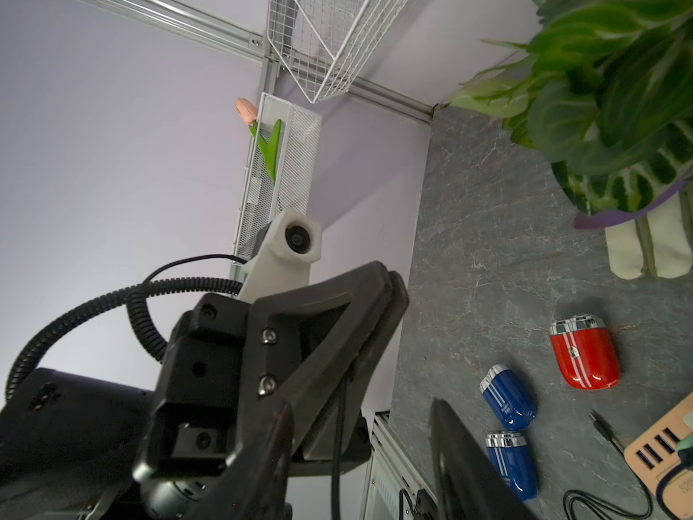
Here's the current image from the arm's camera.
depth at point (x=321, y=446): 11.6cm
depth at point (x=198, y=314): 13.4cm
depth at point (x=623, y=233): 29.2cm
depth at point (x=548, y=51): 11.4cm
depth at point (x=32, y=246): 52.2cm
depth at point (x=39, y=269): 52.7cm
